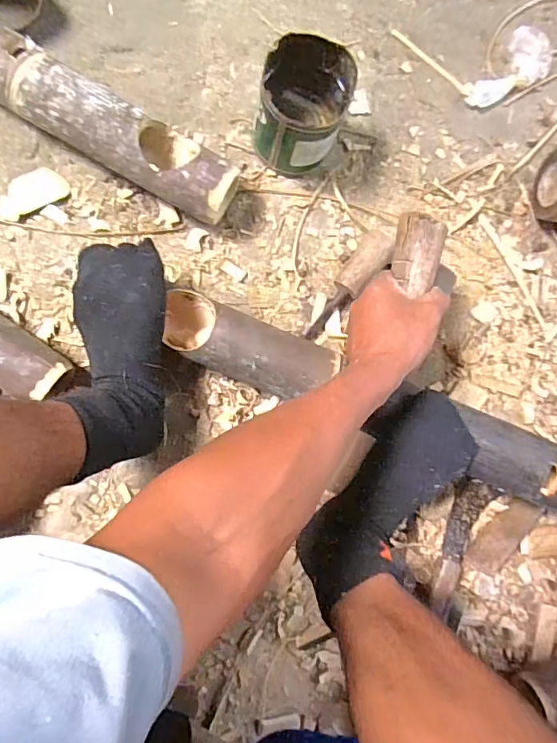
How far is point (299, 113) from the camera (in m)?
0.509
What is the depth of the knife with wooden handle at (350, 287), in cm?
60.2
